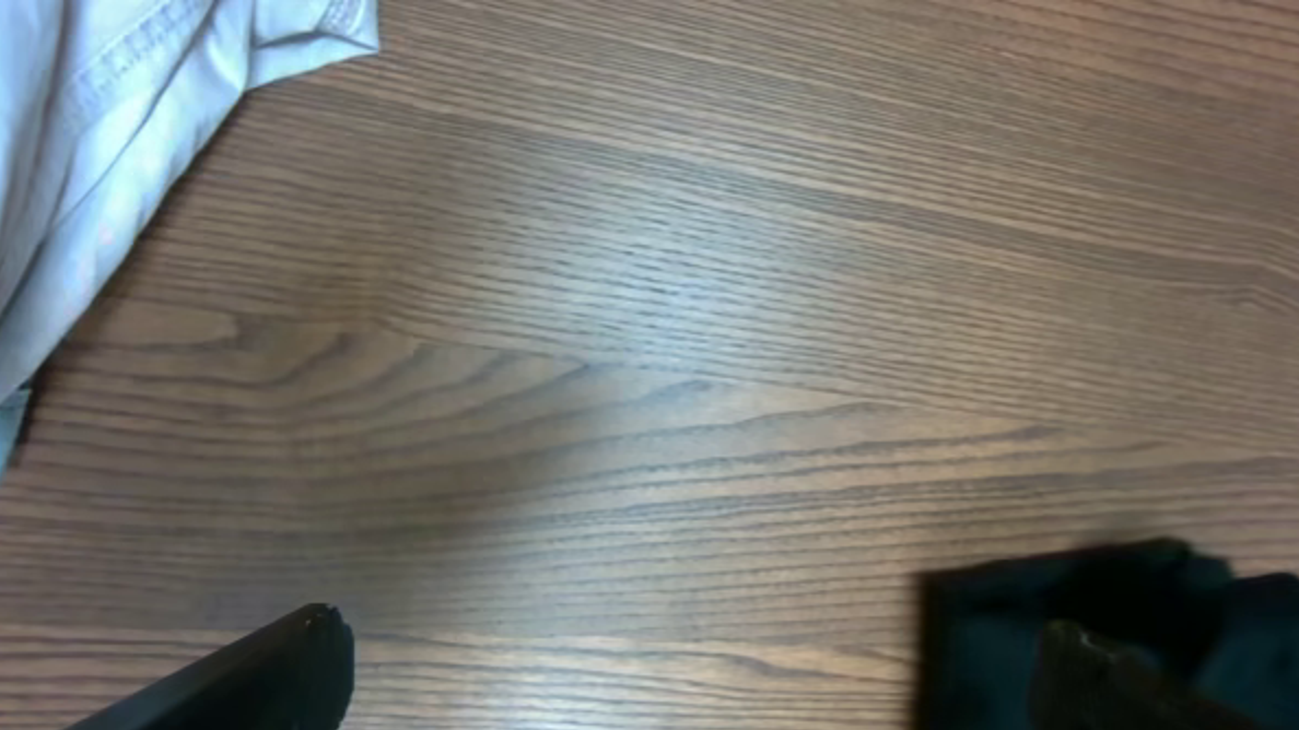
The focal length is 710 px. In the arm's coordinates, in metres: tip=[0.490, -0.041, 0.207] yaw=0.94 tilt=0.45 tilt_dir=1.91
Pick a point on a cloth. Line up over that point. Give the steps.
Cloth: pixel (121, 73)
Going straight down, the gripper lands at: (558, 432)
Offset right in the picture ~ -0.127 m
Offset up in the picture ~ 0.115 m
Picture right, in the arm's axes = (cos(yaw), sin(yaw)) = (cos(0.94), sin(0.94)) = (0.590, 0.808)
Picture up, in the arm's axes = (-sin(yaw), cos(yaw)) = (-0.808, 0.590)
Move = offset right * picture right + offset up * picture up = -0.127 * (0.590, 0.808) + 0.115 * (-0.808, 0.590) = (-0.168, -0.035) m
Goal = tip + move = (0.490, -0.041) + (-0.168, -0.035) = (0.322, -0.076) m
Distance to move = sqrt((-0.168)**2 + (-0.035)**2) = 0.172 m
Lined up before moving (within 0.02 m)? 0.172 >= 0.02, so no
